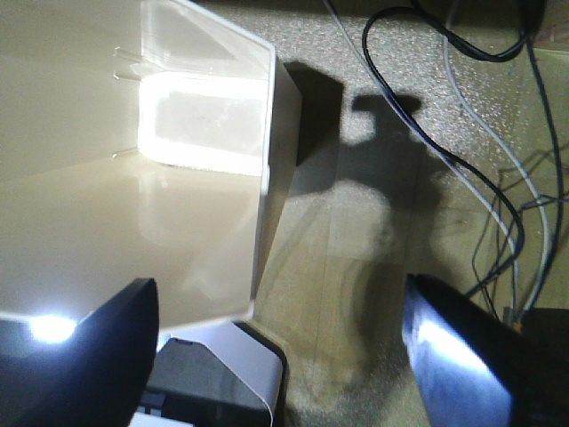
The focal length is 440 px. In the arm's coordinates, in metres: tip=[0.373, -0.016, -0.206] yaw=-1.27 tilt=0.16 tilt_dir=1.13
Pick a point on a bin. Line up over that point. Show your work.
Bin: pixel (107, 205)
Going straight down, the gripper lands at: (327, 121)
Gap right in the image: about -0.236 m
Gap up in the image: about -0.078 m
Image right, in the arm's axes = (cos(yaw), sin(yaw)) = (cos(-1.27), sin(-1.27)) = (0.296, -0.955)
Image up, in the arm's axes = (-sin(yaw), cos(yaw)) = (0.955, 0.296)
Move = gap right * image right + gap up * image up = -0.236 * (0.296, -0.955) + (-0.078) * (0.955, 0.296) = (-0.144, 0.202) m
Target = tip + move = (0.373, -0.016) + (-0.144, 0.202) = (0.229, 0.186) m
Length of the move = sqrt((-0.144)^2 + 0.202^2) = 0.248 m
Lined up before moving (within 0.02 m)? 0.248 >= 0.02, so no
